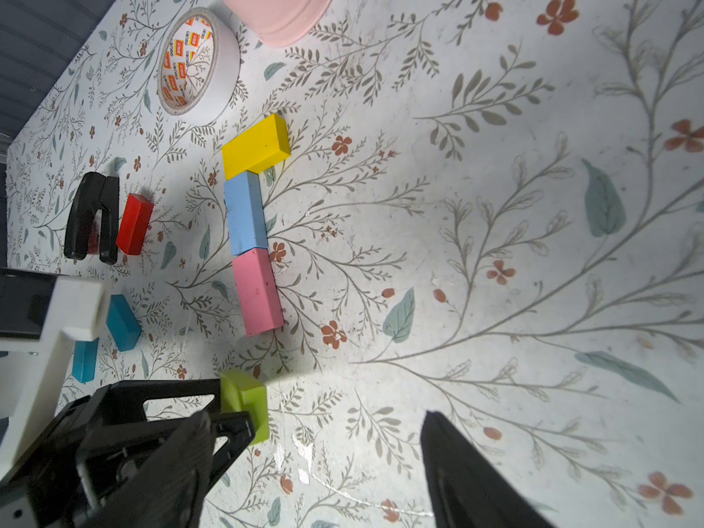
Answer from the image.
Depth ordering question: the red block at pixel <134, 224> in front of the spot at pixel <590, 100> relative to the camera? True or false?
false
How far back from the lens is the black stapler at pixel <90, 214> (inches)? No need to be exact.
approximately 13 inches
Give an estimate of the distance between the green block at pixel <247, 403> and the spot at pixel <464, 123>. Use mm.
approximately 201 millimeters
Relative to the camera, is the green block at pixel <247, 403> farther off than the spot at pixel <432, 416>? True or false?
true
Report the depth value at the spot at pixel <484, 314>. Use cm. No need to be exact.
approximately 17 centimeters
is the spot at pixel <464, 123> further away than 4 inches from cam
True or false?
true
